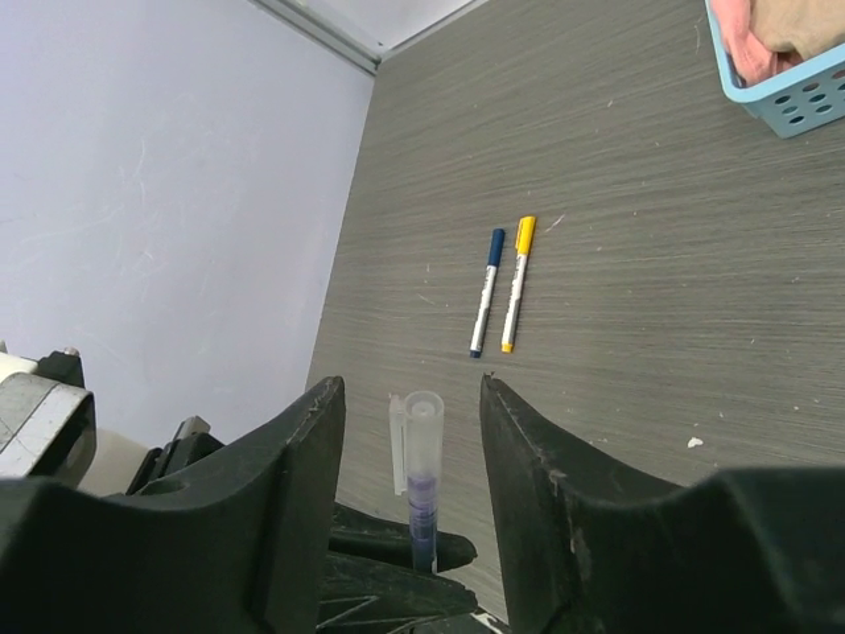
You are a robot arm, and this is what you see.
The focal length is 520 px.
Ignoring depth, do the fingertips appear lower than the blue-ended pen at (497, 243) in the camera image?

Yes.

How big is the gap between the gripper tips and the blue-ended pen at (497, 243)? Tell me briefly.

429 mm in a straight line.

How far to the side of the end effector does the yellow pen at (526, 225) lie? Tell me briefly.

About 114 mm right.

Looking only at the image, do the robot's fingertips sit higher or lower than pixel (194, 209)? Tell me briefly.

In the image, the robot's fingertips appear lower than pixel (194, 209).

